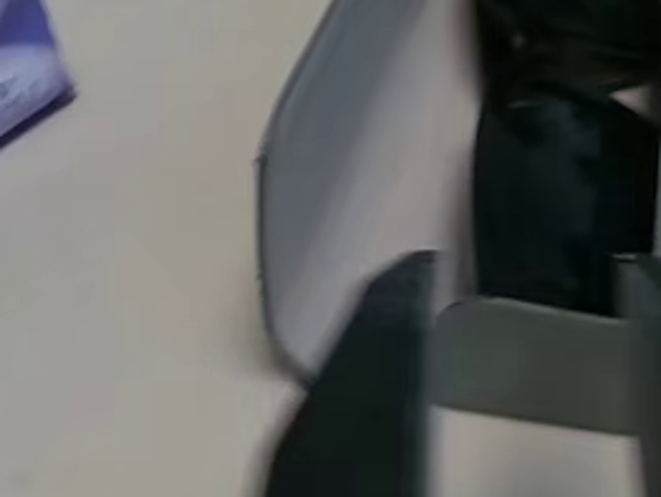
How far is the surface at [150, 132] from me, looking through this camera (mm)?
237
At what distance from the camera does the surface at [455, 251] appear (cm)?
19.3
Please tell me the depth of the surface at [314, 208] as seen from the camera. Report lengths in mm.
174
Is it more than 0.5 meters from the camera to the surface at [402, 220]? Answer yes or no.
no
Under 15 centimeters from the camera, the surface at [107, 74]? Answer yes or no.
no
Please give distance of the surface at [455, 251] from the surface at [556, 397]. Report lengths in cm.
4.2
